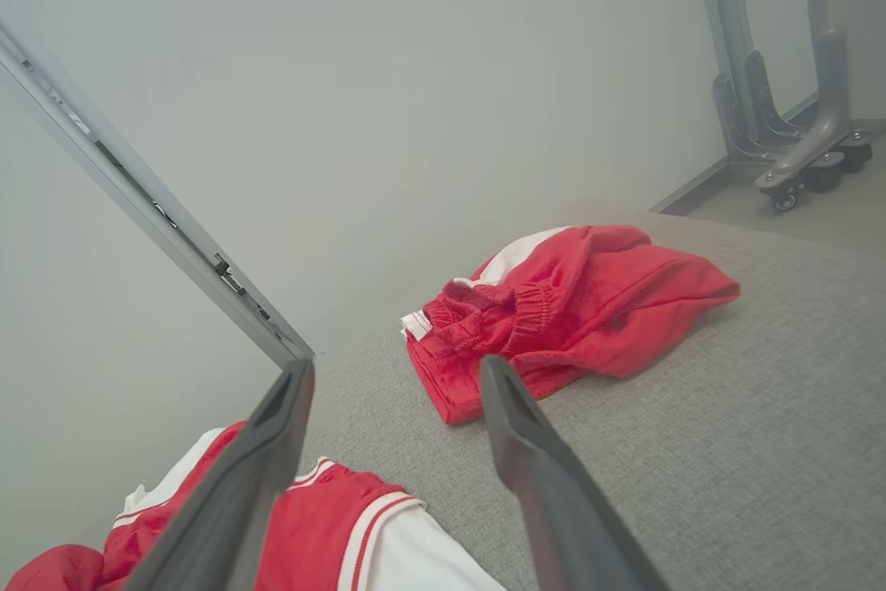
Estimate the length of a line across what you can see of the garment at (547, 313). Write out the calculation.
Actual span ≈ 20.5 cm
Opposite edges: (409, 352), (716, 267)
Apparent span = √((716 − 409)² + (352 − 267)²) = 319 px
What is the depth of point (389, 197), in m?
0.722
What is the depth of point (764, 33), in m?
0.714
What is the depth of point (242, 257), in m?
0.710
